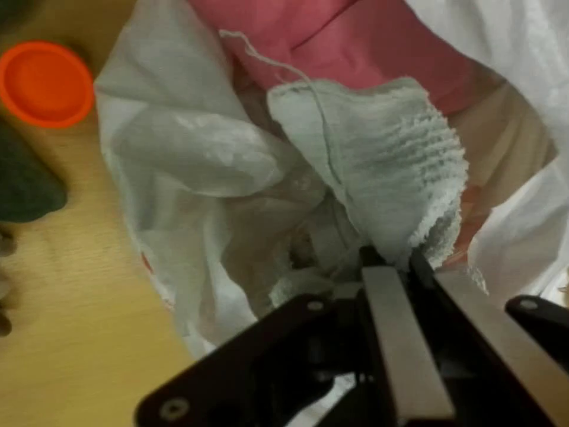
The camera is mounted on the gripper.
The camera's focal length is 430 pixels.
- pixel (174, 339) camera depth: 49 centimetres
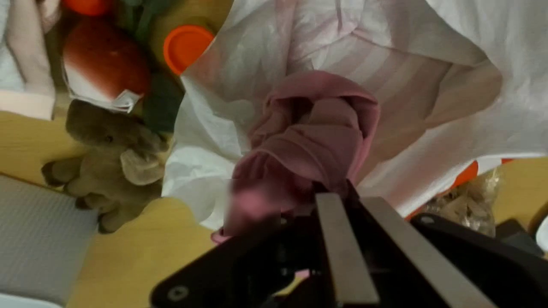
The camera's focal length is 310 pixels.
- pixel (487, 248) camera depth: 10 centimetres
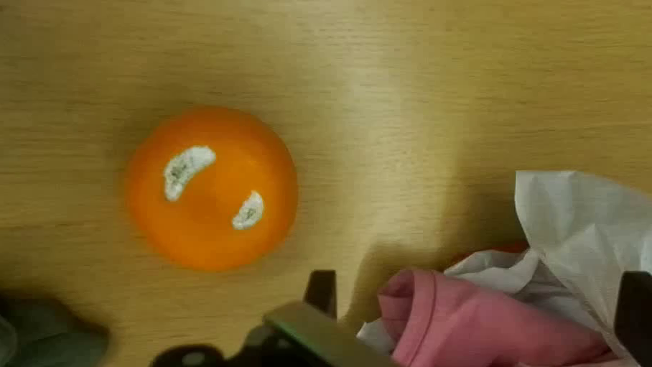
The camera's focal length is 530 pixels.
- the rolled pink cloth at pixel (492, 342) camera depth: 27 centimetres
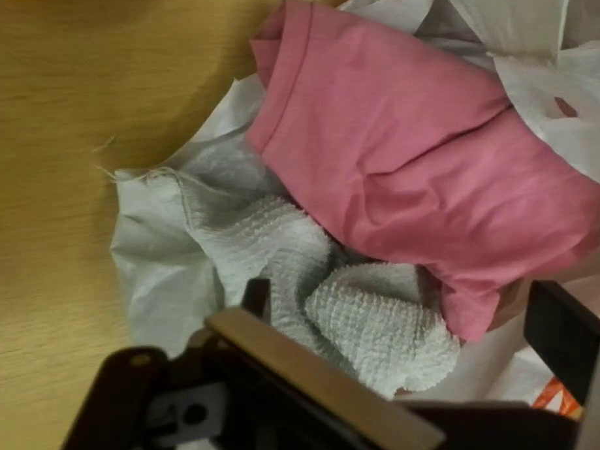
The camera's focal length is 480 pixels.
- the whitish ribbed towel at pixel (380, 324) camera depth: 25 centimetres
